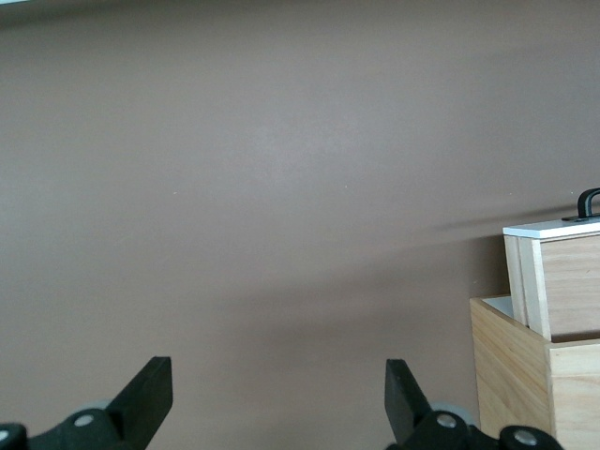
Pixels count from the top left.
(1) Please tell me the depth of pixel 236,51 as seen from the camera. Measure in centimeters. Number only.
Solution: 55.7
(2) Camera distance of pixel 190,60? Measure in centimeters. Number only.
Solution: 56.1
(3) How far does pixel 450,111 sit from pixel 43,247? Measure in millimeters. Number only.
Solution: 691
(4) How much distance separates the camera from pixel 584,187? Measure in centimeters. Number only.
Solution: 55.7
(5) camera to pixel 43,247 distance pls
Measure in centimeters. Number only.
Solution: 59.8
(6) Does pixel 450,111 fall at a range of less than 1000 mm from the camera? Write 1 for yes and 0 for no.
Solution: 1
